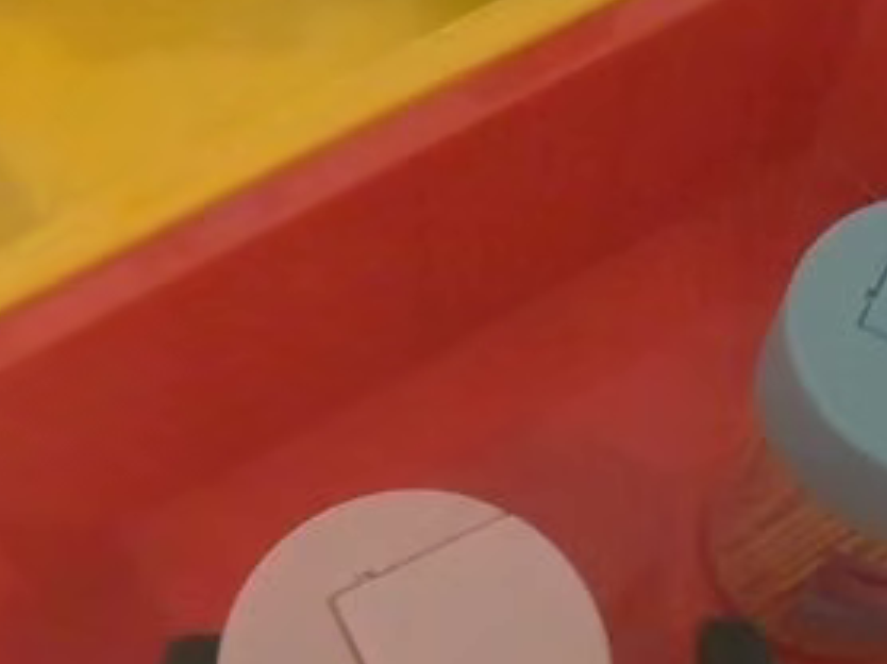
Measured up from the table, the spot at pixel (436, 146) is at 6.0cm.
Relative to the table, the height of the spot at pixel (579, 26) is 5.9cm.
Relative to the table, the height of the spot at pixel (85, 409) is 4.5cm.
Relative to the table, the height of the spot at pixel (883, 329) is 7.5cm.
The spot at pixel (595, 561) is 0.0cm above the table.
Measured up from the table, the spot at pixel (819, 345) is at 7.5cm.
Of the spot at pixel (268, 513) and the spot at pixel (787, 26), the spot at pixel (268, 513) is lower.
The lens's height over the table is 23.1cm.
